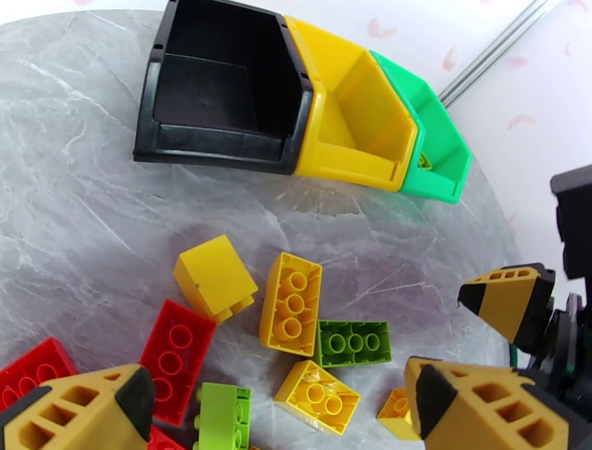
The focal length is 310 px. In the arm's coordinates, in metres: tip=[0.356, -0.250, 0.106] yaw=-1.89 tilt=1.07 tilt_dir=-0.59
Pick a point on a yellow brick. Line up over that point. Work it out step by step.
Yellow brick: pixel (291, 305)
Where the gripper would land: (233, 387)
Error right in the image ≈ 0.043 m
Error up in the image ≈ 0.056 m
Image right, in the arm's axes = (cos(yaw), sin(yaw)) = (cos(-1.89), sin(-1.89)) = (-0.314, -0.949)
Image up, in the arm's axes = (-sin(yaw), cos(yaw)) = (0.949, -0.314)
Move = error right · image right + error up · image up = 0.043 · (-0.314, -0.949) + 0.056 · (0.949, -0.314) = (0.040, -0.058) m
Goal = tip + move = (0.356, -0.250) + (0.040, -0.058) = (0.396, -0.308) m
Length of the move = √(0.040² + (-0.058)²) = 0.070 m
Lined up before the move (within 0.02 m)? 0.070 ≥ 0.02, so no
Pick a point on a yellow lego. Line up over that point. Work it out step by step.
Yellow lego: pixel (210, 274)
Where the gripper would land: (233, 387)
Error right in the image ≈ -0.016 m
Error up in the image ≈ 0.060 m
Image right, in the arm's axes = (cos(yaw), sin(yaw)) = (cos(-1.89), sin(-1.89)) = (-0.314, -0.949)
Image up, in the arm's axes = (-sin(yaw), cos(yaw)) = (0.949, -0.314)
Move = error right · image right + error up · image up = -0.016 · (-0.314, -0.949) + 0.060 · (0.949, -0.314) = (0.062, -0.004) m
Goal = tip + move = (0.356, -0.250) + (0.062, -0.004) = (0.418, -0.254) m
Length of the move = √(0.062² + (-0.004)²) = 0.062 m
Lined up before the move (within 0.02 m)? 0.062 ≥ 0.02, so no
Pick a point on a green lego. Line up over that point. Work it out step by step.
Green lego: pixel (344, 343)
Where the gripper would land: (233, 387)
Error right in the image ≈ 0.080 m
Error up in the image ≈ 0.032 m
Image right, in the arm's axes = (cos(yaw), sin(yaw)) = (cos(-1.89), sin(-1.89)) = (-0.314, -0.949)
Image up, in the arm's axes = (-sin(yaw), cos(yaw)) = (0.949, -0.314)
Move = error right · image right + error up · image up = 0.080 · (-0.314, -0.949) + 0.032 · (0.949, -0.314) = (0.005, -0.086) m
Goal = tip + move = (0.356, -0.250) + (0.005, -0.086) = (0.361, -0.336) m
Length of the move = √(0.005² + (-0.086)²) = 0.086 m
Lined up before the move (within 0.02 m)? 0.086 ≥ 0.02, so no
